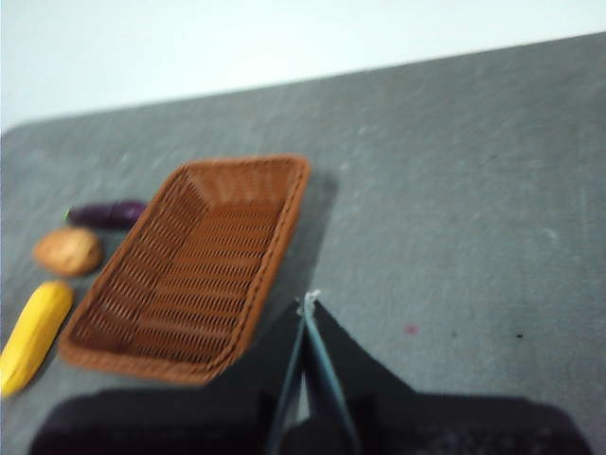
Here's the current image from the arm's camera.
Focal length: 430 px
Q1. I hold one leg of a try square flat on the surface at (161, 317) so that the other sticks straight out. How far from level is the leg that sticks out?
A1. roughly 89 deg

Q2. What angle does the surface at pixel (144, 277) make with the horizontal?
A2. roughly 71 deg

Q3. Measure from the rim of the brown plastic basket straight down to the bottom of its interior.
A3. roughly 56 mm

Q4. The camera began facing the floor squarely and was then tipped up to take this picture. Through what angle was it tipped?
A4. roughly 46 deg

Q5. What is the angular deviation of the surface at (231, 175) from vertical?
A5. roughly 11 deg

